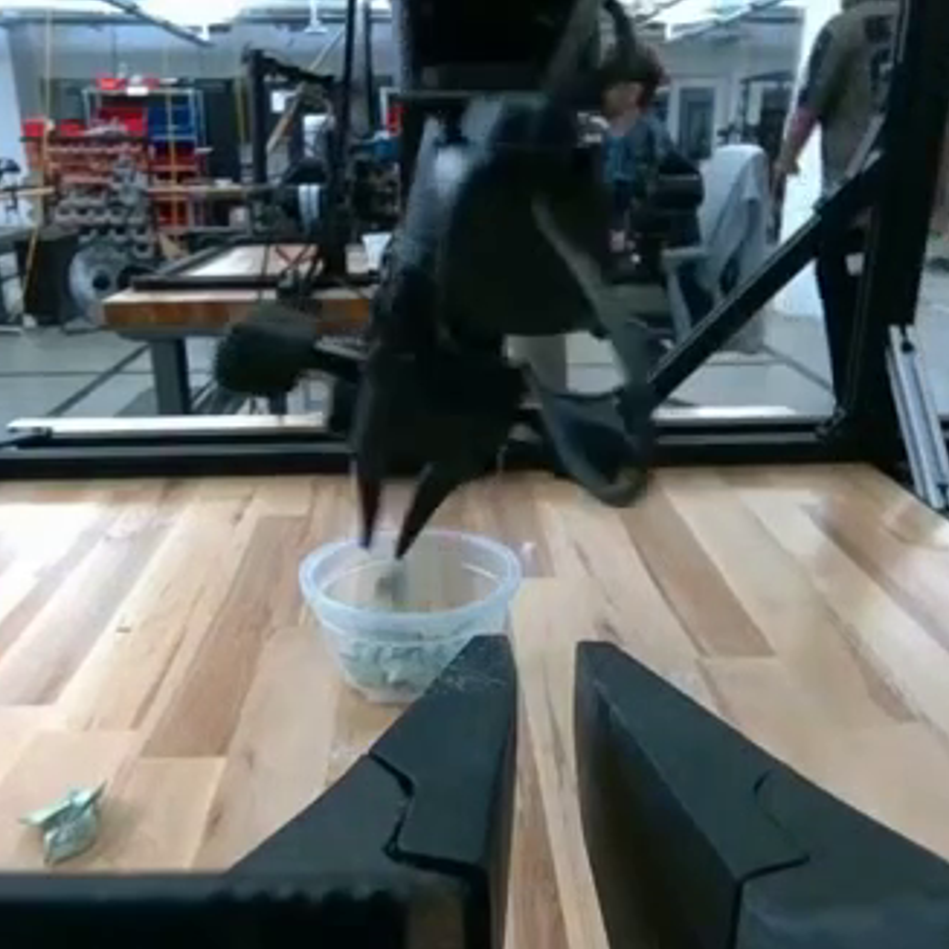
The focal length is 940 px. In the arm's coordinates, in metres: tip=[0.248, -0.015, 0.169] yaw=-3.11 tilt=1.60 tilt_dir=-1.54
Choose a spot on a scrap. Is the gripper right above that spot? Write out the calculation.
Scrap: pixel (68, 825)
Going straight down, the gripper lands: below the image
Offset right in the image ≈ -0.171 m
Offset up in the image ≈ 0.210 m
Image right, in the arm's axes = (cos(yaw), sin(yaw)) = (cos(-3.11), sin(-3.11)) = (-1.000, -0.032)
Image up, in the arm's axes = (-sin(yaw), cos(yaw)) = (0.032, -1.000)
Move = offset right × image right + offset up × image up = -0.171 × (-1.000, -0.032) + 0.210 × (0.032, -1.000) = (0.178, -0.205) m
New position = tip + move = (0.248, -0.015) + (0.178, -0.205) = (0.426, -0.220) m
Distance to move = √(0.178² + (-0.205)²) = 0.271 m
Lined up (within 0.02 m)? 0.271 ≥ 0.02, so no
